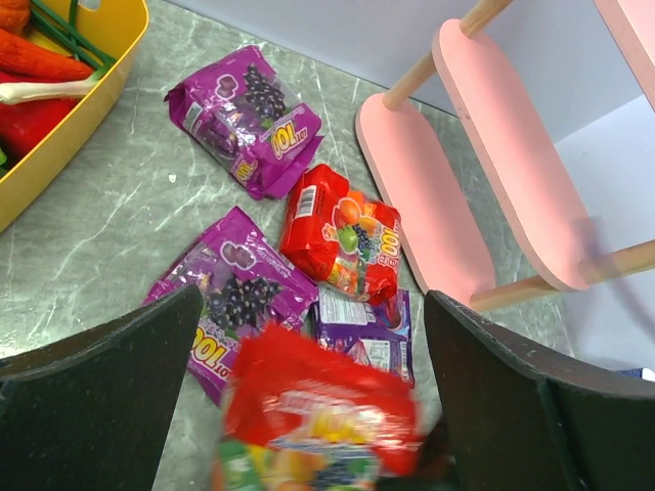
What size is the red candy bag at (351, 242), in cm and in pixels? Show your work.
Actual span ≈ 16.0 cm
Endpoints: (288, 202), (397, 272)
Apparent span = √((397 − 288)² + (272 − 202)²) = 130 px
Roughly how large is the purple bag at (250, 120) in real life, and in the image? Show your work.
Actual span ≈ 16.6 cm
Endpoints: (199, 69), (302, 172)
Apparent span = √((302 − 199)² + (172 − 69)²) = 146 px
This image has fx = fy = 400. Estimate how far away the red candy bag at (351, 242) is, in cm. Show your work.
Depth = focal length × actual span ÷ apparent span = 400 × 16.0 ÷ 130 = 49.2 cm
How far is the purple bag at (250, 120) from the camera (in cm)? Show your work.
Depth = focal length × actual span ÷ apparent span = 400 × 16.6 ÷ 146 = 45.5 cm
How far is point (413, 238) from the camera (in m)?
0.595
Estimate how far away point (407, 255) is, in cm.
59.3
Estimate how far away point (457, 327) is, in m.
0.110
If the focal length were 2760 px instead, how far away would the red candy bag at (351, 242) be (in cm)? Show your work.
Depth = focal length × actual span ÷ apparent span = 2760 × 16.0 ÷ 130 = 339.7 cm
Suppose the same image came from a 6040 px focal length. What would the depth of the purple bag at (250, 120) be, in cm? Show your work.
Depth = focal length × actual span ÷ apparent span = 6040 × 16.6 ÷ 146 = 686.7 cm
